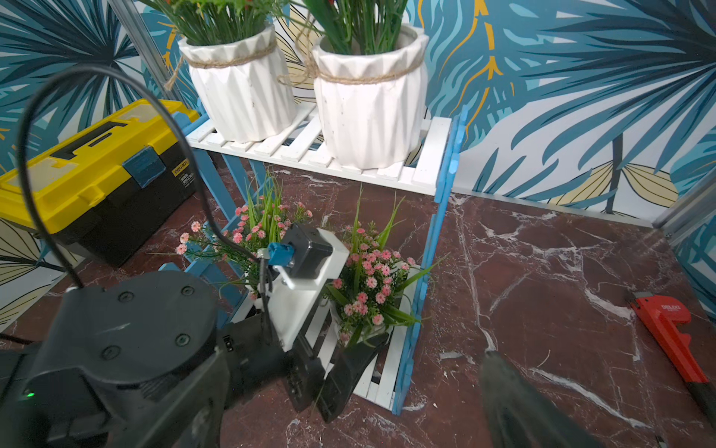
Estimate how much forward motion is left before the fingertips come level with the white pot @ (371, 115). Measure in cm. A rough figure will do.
13
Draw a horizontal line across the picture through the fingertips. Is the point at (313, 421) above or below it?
below
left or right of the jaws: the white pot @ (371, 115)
right
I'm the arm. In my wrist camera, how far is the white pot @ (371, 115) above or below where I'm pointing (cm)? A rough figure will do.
7 up
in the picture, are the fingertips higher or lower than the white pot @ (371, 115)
lower
